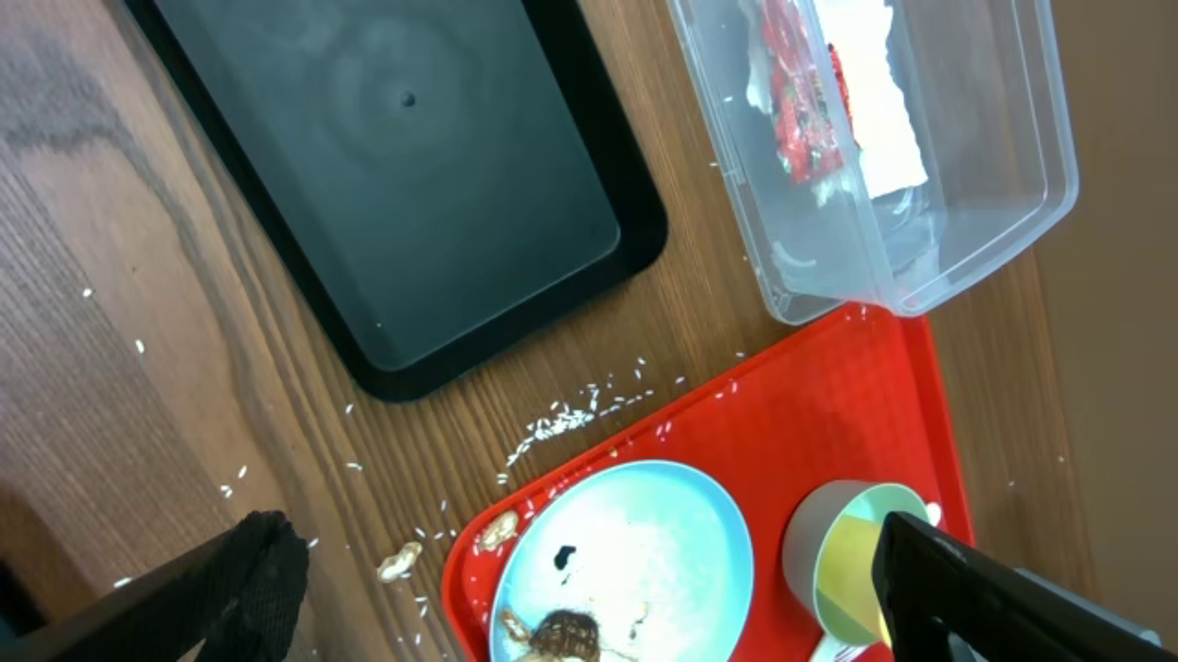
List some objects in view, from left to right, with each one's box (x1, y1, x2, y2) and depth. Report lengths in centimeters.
- black baking tray: [125, 0, 668, 401], 32.4 cm
- red tray: [442, 305, 974, 660], 46.2 cm
- light blue plate: [490, 462, 755, 662], 39.3 cm
- brown food scrap: [499, 609, 532, 644], 35.2 cm
- clear plastic container: [668, 0, 1079, 324], 43.2 cm
- red plastic wrapper: [762, 0, 850, 184], 35.9 cm
- yellow and white mug: [782, 480, 928, 645], 41.5 cm

